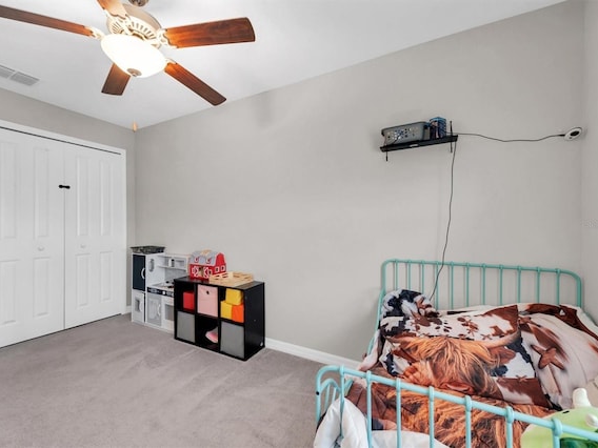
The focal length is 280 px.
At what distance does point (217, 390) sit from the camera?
2.01 meters

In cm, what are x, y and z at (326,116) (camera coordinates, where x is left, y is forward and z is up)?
(-23, 244, 94)

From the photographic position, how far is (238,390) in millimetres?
2017

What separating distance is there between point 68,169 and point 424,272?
12.4ft

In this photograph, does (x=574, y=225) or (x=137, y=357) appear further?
(x=137, y=357)

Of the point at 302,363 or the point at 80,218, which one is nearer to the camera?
the point at 302,363

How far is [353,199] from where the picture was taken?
233 centimetres

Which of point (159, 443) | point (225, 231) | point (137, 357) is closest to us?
point (159, 443)

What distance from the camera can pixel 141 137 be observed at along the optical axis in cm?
368

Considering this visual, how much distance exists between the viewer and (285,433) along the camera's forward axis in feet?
5.33

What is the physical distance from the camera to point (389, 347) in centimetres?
159

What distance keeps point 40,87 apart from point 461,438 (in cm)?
400

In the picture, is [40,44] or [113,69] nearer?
[113,69]

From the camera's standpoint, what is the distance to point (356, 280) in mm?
2322

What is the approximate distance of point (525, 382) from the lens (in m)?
1.32

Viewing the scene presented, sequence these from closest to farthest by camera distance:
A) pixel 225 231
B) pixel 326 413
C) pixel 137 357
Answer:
1. pixel 326 413
2. pixel 137 357
3. pixel 225 231

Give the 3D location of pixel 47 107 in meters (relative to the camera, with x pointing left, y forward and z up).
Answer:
(2.70, 2.87, 1.25)

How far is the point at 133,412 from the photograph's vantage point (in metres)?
1.74

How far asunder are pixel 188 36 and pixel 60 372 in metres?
2.65

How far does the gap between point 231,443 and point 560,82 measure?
281 centimetres

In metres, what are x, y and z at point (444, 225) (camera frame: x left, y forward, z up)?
(-1.02, 2.02, -0.01)

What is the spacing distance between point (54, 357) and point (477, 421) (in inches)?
126

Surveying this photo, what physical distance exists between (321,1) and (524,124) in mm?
1454
